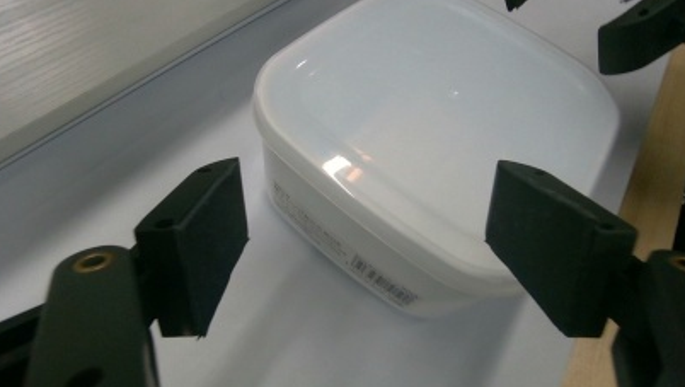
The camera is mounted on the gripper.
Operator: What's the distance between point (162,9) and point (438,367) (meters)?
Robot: 0.229m
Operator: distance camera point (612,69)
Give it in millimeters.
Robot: 133mm
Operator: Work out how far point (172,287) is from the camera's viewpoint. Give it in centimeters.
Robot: 6.8cm
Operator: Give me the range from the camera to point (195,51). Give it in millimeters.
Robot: 208mm
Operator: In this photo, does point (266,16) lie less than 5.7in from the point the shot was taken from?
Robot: no
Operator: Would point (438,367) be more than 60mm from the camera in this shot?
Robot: yes
